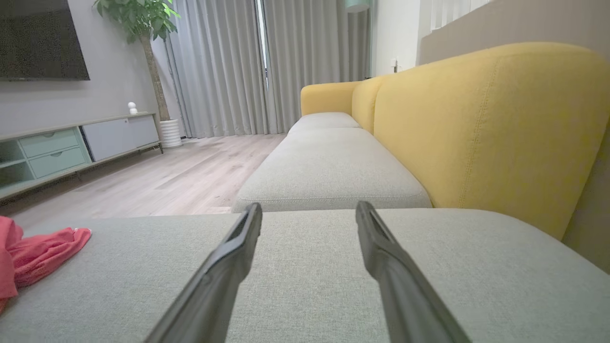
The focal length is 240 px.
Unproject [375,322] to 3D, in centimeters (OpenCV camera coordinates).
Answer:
(7.0, 13.2, 23.5)

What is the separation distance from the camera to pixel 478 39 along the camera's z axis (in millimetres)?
941

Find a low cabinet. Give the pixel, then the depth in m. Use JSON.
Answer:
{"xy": [72, 143], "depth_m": 1.831}

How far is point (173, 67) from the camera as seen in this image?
3497mm

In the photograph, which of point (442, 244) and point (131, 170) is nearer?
point (442, 244)

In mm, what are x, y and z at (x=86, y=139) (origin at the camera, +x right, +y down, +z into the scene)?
(-1869, -437, 1944)

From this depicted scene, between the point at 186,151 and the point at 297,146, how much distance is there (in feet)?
7.764

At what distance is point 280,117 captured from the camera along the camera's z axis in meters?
3.676

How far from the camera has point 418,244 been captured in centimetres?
34.6

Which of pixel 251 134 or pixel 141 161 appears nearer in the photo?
pixel 141 161

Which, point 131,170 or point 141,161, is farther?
point 141,161

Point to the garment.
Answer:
[33, 257]

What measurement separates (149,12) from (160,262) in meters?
3.485

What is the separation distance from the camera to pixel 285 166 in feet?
2.648

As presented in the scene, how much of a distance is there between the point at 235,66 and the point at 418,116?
340.9 centimetres

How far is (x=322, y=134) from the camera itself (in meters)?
1.306

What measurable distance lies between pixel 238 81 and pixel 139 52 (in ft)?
4.163

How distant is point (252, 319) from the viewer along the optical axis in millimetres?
244

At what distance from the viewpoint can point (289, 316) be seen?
246mm
